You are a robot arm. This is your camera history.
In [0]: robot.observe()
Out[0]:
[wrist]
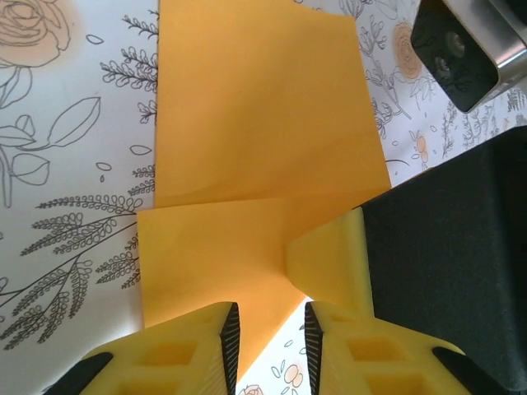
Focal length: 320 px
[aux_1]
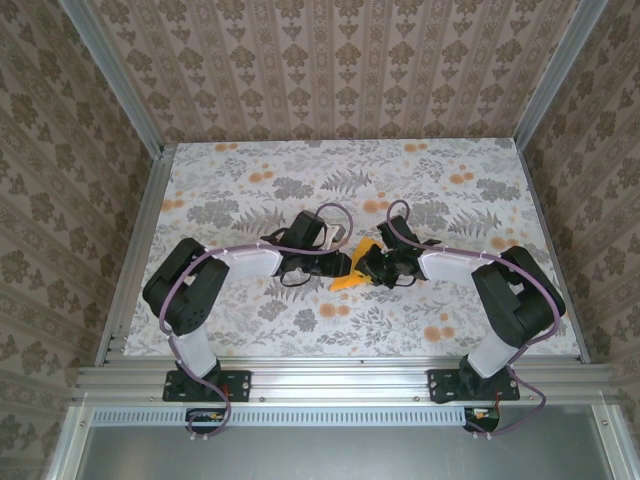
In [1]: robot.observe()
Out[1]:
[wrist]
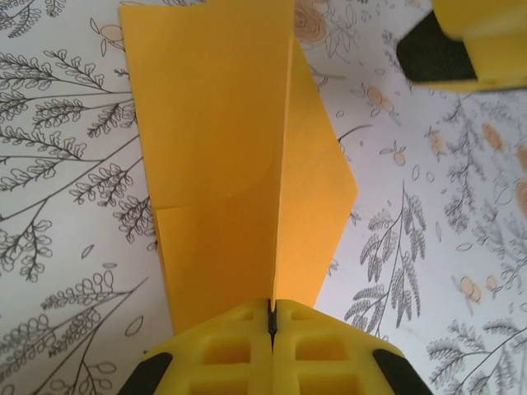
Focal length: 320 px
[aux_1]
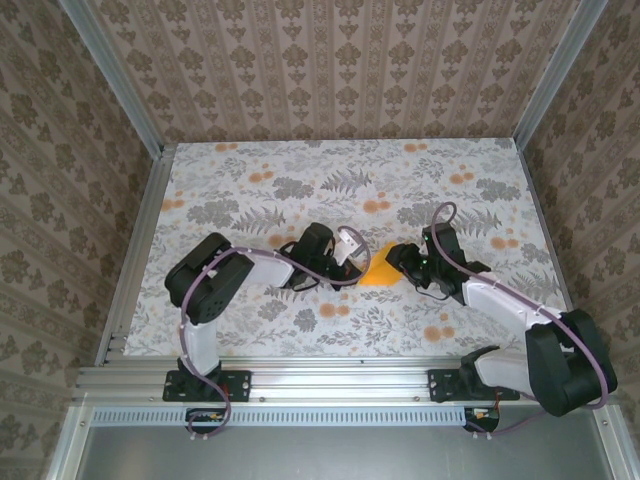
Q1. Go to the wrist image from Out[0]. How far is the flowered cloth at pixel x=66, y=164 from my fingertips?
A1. Something like 77 mm.

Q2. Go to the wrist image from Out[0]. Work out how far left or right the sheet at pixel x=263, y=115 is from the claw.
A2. 3 mm left, roughly.

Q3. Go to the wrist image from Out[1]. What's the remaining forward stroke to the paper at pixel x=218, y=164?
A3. Approximately 47 mm.

